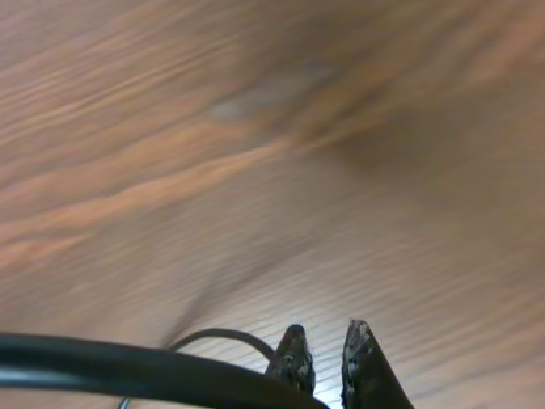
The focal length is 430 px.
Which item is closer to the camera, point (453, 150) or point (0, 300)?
point (453, 150)

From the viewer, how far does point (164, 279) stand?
0.896 feet

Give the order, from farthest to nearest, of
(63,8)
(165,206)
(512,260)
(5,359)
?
(63,8) → (165,206) → (512,260) → (5,359)

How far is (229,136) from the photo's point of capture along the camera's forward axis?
0.28 metres

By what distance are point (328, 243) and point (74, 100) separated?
191 mm

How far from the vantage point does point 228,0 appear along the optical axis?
0.28 metres

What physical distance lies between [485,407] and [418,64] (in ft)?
0.69

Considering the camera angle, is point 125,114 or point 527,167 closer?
point 527,167

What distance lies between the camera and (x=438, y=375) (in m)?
0.24

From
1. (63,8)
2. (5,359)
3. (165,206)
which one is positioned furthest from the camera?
(63,8)

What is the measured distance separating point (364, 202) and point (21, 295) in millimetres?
226

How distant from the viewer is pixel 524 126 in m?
0.25

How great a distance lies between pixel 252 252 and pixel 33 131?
166 millimetres

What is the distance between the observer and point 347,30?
0.27 m

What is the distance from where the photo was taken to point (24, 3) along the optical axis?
0.31 metres

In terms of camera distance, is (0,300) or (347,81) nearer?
(347,81)

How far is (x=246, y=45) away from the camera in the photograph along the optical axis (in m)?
0.28

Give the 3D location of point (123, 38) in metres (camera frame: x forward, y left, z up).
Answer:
(0.293, 0.097, 0.109)

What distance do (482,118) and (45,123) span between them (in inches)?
11.09

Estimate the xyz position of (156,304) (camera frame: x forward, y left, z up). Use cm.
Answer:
(27.2, 7.1, -6.3)

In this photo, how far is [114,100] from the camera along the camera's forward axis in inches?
11.42

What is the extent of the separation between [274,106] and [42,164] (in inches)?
6.15

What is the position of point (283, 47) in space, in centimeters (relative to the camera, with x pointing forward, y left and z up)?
(27.5, -0.8, 10.0)
